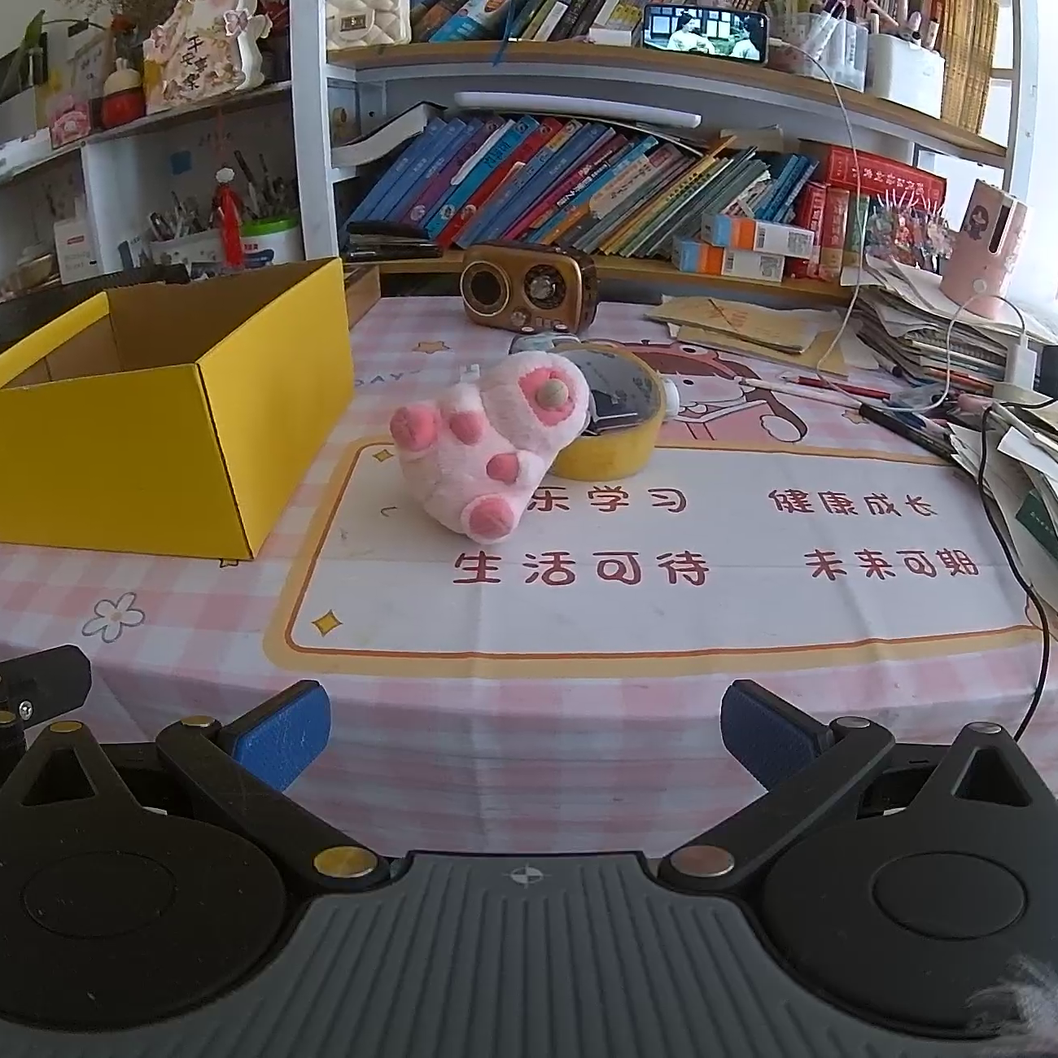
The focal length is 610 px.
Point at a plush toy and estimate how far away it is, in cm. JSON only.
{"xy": [493, 443], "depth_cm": 29.5}
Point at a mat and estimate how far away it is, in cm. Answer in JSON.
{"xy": [709, 586], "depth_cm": 30.7}
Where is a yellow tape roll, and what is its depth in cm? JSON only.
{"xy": [615, 435], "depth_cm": 35.4}
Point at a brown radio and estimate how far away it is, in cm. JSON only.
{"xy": [530, 286], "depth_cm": 55.2}
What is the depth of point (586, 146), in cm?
66.1
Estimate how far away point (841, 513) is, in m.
0.36
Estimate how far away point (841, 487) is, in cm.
38.6
